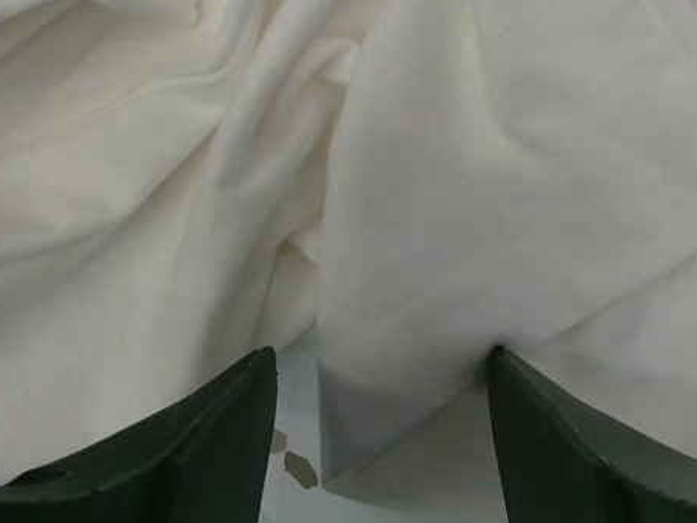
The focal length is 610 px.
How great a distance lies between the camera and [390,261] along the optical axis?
0.485 ft

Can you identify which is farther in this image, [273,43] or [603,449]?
[273,43]

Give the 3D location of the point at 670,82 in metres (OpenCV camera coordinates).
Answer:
(0.076, -0.042, 0.140)

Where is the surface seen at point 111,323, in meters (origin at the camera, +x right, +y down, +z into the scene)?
(-0.069, 0.018, 0.180)

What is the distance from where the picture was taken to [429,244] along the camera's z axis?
148 mm

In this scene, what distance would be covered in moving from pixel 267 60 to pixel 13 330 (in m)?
0.104

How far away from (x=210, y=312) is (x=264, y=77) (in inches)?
2.38

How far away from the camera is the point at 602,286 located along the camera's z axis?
15.0cm

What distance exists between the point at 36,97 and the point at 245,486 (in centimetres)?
12.4

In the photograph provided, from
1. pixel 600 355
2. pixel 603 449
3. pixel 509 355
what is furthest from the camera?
pixel 600 355

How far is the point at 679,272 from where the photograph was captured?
0.500 feet

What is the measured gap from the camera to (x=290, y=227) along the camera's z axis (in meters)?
0.164

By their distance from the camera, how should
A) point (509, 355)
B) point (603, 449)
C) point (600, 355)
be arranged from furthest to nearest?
1. point (600, 355)
2. point (509, 355)
3. point (603, 449)

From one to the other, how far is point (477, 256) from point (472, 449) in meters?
0.055

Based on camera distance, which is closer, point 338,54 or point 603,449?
point 603,449

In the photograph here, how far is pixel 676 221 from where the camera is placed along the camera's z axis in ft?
0.480

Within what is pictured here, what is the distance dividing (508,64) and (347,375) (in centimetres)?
8.5

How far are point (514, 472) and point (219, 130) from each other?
0.329ft

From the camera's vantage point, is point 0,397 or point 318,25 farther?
point 0,397

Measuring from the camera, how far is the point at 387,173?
145 millimetres

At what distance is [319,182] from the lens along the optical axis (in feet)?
0.526

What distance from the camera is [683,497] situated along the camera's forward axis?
0.059 meters

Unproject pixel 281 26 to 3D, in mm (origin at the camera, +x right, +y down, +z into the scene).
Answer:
(-15, -55, 146)
